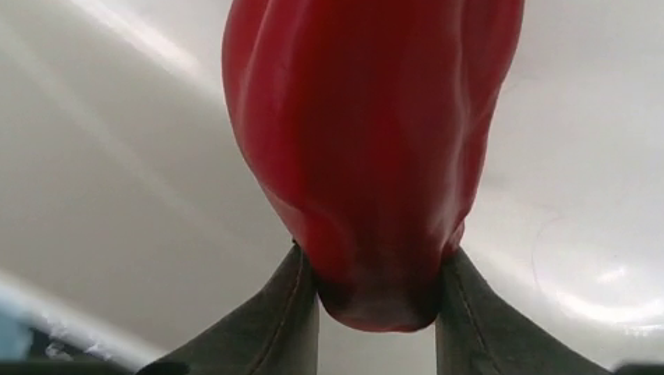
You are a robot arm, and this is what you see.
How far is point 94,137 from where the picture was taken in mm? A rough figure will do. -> 176 mm
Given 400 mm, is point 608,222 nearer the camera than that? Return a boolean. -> true
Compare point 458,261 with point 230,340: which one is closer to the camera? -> point 230,340
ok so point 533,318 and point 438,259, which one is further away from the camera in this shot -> point 533,318
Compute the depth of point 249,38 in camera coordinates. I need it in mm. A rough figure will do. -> 88 mm
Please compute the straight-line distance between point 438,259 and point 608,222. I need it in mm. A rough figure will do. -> 121 mm
